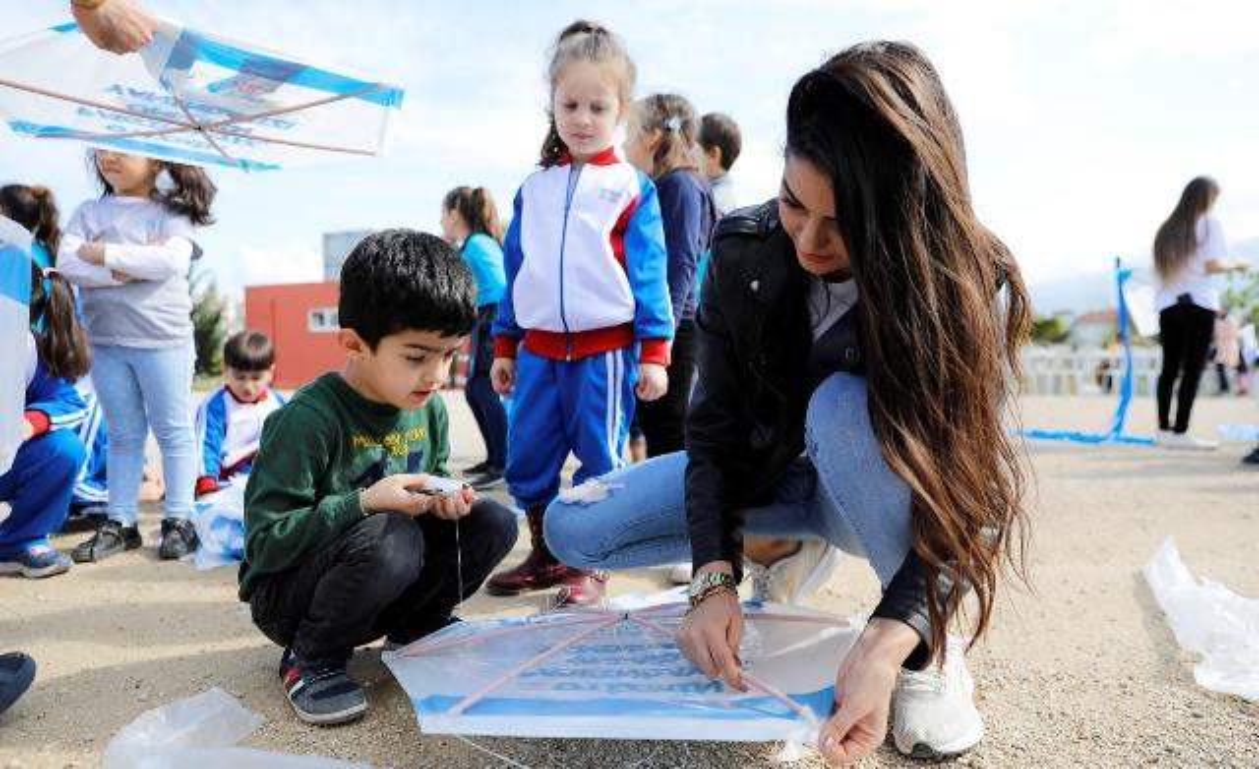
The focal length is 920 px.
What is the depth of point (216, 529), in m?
2.70
